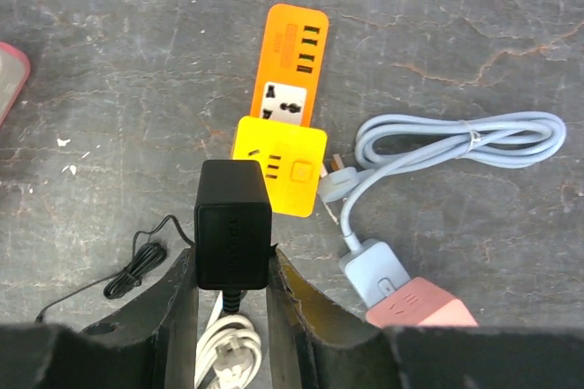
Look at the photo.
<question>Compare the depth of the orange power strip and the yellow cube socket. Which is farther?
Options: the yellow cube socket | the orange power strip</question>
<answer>the orange power strip</answer>
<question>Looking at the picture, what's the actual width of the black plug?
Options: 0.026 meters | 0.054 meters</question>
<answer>0.026 meters</answer>
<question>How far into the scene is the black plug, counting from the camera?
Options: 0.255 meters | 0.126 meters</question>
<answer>0.126 meters</answer>
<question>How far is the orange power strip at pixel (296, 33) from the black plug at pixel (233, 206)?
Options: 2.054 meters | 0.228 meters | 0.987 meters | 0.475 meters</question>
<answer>0.228 meters</answer>
